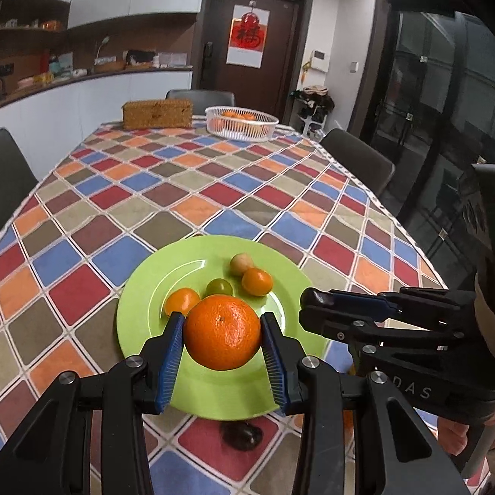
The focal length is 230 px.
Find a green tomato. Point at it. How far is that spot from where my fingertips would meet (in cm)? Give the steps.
Where the fingertips would meet: pixel (221, 320), depth ~ 13.1 cm
Green tomato: pixel (219, 286), depth ~ 24.3 cm
Forward = object depth - fingertip depth = 24.3 - 13.1 = 11.2 cm
Right of the fingertips ~ -0.2 cm
Down from the fingertips ~ -0.7 cm
Straight-line distance = sqrt(forward**2 + right**2 + down**2) = sqrt(11.2**2 + (-0.2)**2 + (-0.7)**2) = 11.2 cm
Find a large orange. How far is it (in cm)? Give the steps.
Pixel: (221, 327)
Opposite edges: (184, 332), (260, 332)
Span in the image = 260 - 184 = 76 px
Physical span ~ 3.7 cm
Depth = focal length * physical span / span in the image = 230 * 3.7 / 76 = 11.2 cm
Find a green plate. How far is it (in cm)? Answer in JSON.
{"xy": [236, 394], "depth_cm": 17.8}
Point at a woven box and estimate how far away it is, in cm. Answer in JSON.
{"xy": [147, 114], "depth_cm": 68.1}
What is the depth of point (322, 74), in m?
1.560
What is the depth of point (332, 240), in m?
0.369
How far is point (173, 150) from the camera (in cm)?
57.0
